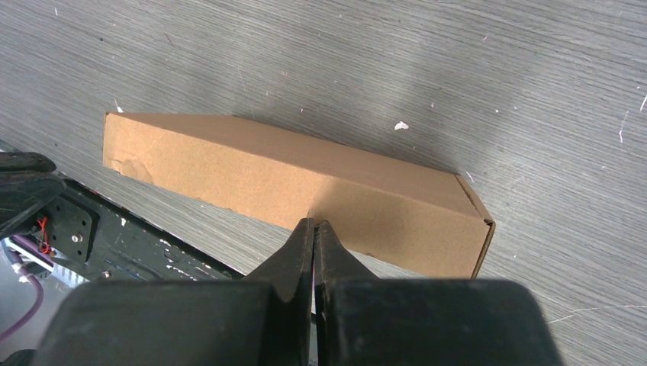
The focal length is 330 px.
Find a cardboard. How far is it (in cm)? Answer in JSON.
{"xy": [405, 213], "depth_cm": 13.8}
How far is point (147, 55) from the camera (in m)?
0.312
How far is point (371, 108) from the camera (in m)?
0.261
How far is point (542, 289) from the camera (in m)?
0.250
